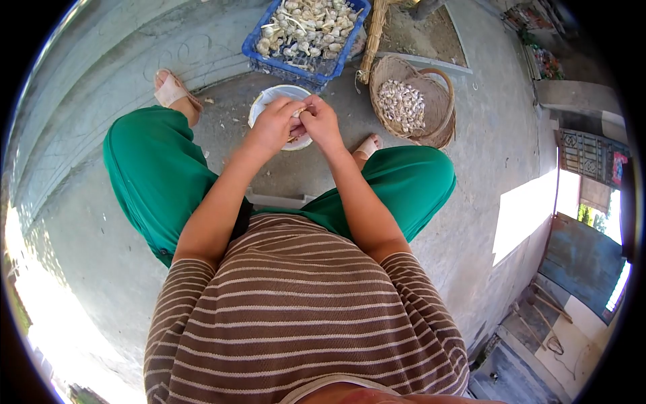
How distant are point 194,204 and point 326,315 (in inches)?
11.20

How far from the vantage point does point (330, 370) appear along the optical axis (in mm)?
162

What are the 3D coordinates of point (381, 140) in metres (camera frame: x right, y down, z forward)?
(0.271, -0.299, 0.827)

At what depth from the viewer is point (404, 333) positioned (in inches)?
7.54

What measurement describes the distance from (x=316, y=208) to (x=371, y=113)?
1.871ft

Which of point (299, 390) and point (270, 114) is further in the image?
point (270, 114)

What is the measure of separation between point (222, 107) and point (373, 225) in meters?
0.701

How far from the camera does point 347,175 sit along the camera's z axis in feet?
1.219

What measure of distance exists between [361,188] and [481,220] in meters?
1.386

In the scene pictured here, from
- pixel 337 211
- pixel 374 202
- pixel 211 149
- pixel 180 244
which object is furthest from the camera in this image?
pixel 211 149

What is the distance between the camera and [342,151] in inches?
14.35

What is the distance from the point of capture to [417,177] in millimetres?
388

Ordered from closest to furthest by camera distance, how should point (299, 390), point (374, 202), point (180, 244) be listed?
point (299, 390) < point (180, 244) < point (374, 202)

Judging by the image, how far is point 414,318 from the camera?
0.692 feet

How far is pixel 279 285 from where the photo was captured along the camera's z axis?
8.20 inches

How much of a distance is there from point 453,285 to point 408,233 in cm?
144.3

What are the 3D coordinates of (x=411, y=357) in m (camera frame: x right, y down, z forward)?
(0.100, 0.159, 0.166)

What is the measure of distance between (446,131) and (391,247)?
727mm

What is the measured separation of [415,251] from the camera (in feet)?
3.458

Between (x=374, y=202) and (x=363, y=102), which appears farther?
(x=363, y=102)

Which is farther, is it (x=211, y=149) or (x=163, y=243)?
(x=211, y=149)

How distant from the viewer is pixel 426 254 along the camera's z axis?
108.9cm

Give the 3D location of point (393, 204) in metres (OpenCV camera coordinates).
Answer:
(0.157, -0.013, 0.417)
